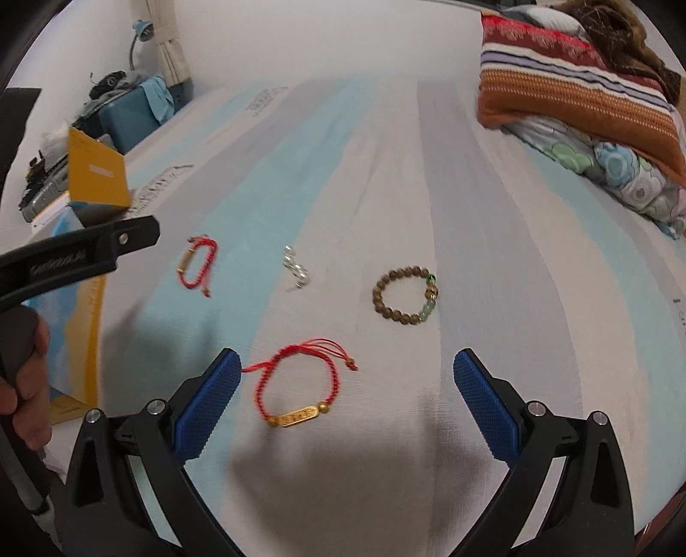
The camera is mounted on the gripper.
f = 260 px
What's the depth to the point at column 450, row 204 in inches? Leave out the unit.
12.8

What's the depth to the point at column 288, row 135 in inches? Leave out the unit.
20.1

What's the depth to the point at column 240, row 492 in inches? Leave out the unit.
5.0

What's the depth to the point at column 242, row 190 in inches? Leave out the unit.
14.2

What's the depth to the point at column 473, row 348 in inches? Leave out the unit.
7.7

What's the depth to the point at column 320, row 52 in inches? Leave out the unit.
29.9

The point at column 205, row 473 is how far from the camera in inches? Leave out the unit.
5.3

